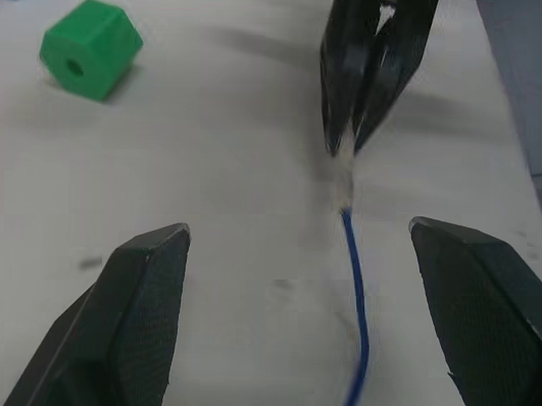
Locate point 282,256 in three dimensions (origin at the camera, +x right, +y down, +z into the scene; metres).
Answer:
(0.004, 0.019, 0.142)

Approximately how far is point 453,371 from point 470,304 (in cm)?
1.6

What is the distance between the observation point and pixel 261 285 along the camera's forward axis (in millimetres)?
135

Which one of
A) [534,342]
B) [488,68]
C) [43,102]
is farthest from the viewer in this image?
[488,68]

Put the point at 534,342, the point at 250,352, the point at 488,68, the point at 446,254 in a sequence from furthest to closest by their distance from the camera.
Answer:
the point at 488,68 → the point at 250,352 → the point at 446,254 → the point at 534,342

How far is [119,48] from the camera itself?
0.533 feet

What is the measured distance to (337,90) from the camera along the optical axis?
0.458ft

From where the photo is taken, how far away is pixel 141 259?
71 mm

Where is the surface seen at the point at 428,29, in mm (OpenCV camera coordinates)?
(56, -62, 143)

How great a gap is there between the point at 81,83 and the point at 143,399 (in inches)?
5.54

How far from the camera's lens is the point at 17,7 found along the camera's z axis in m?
0.21

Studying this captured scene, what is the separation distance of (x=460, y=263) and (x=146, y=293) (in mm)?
57

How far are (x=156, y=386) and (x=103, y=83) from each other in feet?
0.43

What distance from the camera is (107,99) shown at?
0.18 metres

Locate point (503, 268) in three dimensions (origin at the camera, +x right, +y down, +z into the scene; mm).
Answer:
(39, 11, 68)

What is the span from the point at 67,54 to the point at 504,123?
0.660 ft

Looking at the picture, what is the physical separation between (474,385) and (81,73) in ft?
0.55

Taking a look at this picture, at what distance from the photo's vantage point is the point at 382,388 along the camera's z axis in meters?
0.12

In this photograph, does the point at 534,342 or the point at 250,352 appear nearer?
the point at 534,342

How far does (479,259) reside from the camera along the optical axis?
71 millimetres

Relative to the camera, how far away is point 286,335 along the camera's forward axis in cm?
12.6

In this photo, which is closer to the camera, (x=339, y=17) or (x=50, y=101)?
(x=339, y=17)
